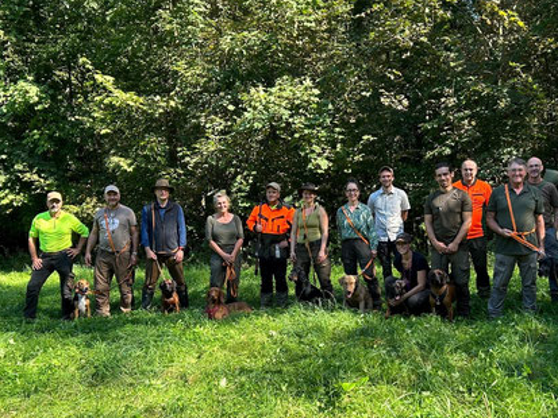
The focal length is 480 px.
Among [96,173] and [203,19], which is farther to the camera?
[96,173]

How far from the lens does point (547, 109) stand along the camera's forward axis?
397 inches

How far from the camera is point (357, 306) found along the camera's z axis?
19.9 feet

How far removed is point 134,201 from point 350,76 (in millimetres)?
6550

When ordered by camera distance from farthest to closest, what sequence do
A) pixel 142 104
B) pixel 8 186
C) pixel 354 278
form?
pixel 8 186
pixel 142 104
pixel 354 278

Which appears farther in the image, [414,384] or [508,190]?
[508,190]

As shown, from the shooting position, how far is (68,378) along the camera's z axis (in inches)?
166

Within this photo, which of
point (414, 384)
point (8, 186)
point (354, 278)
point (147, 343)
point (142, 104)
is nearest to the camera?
point (414, 384)

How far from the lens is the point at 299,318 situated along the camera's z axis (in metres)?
5.38

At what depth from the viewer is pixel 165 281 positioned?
656 cm

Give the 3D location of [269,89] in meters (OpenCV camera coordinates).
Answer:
(-0.18, -2.39, 9.63)

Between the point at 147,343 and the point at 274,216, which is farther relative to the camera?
the point at 274,216

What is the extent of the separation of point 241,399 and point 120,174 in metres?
9.02

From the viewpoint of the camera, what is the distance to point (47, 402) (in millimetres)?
3829

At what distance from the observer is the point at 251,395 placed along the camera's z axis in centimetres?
362

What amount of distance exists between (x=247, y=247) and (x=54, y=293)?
15.3 ft

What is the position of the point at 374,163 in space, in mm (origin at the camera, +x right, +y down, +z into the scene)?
(2409, -1132, 11898)

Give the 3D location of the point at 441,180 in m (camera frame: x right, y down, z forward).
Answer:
(1.88, -0.34, 5.47)

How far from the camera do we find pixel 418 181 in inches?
447

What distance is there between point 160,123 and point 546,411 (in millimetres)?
10119

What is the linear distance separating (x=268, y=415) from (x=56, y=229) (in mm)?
4624

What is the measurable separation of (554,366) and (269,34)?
8.66 meters

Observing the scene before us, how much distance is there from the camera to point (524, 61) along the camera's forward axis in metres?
10.8
